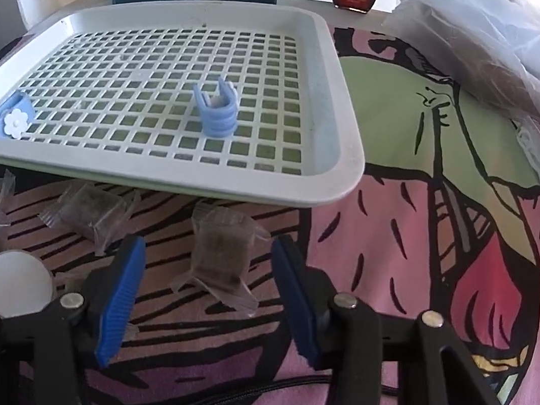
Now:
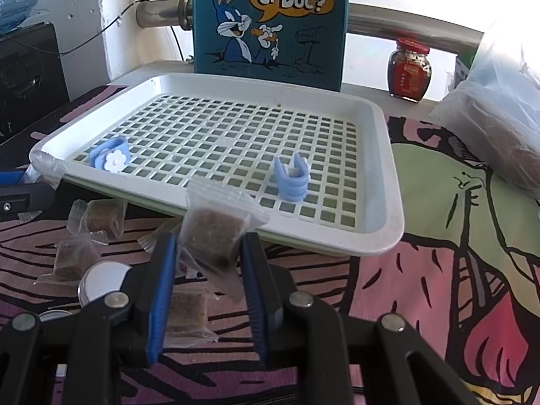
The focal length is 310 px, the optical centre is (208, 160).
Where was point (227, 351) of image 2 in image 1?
[156, 343]
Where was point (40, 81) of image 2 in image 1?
out of view
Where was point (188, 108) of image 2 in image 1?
[102, 44]
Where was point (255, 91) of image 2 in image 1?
[176, 13]
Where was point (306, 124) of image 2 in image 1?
[236, 42]
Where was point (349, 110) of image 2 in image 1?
[287, 23]
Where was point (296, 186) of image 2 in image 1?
[222, 118]
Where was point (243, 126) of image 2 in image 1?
[161, 54]
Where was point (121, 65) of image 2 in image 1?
[37, 12]
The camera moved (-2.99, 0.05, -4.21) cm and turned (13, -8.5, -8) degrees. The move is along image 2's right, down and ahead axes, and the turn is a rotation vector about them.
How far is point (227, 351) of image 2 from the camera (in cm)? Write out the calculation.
Match in image 1: (156, 343)
Lens distortion: too large to triangulate
Depth ≈ 14.2 cm
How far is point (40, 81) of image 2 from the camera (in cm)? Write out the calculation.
Match in image 1: out of view, so can't triangulate
Depth ≈ 50.1 cm
